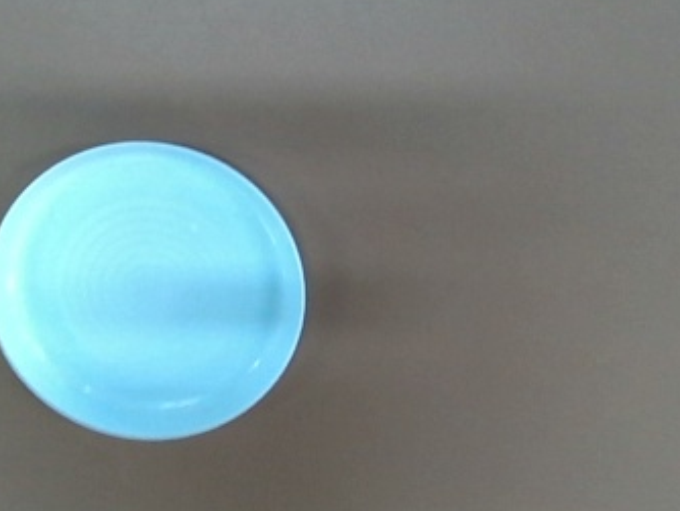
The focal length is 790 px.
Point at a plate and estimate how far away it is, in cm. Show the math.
Location: (145, 281)
Endpoints: (145, 141), (145, 438)
Size in pixels = 438 − 141 = 297 px
Actual size ≈ 18.4 cm
Depth = focal length × actual size / size in pixels = 790 × 18.4 / 297 = 48.9 cm
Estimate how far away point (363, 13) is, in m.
0.418
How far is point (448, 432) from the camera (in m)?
0.508
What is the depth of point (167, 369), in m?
0.491
